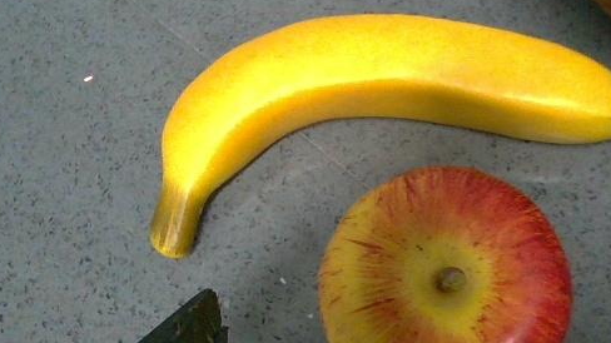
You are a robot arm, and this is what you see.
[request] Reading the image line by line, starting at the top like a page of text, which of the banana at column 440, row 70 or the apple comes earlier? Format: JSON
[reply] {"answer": "the banana"}
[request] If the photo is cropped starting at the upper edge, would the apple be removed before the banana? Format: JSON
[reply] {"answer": "no"}
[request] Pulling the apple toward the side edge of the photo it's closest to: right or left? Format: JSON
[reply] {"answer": "right"}
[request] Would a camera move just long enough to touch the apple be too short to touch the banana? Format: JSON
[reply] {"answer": "yes"}
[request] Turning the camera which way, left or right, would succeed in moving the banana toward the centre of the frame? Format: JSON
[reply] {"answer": "right"}
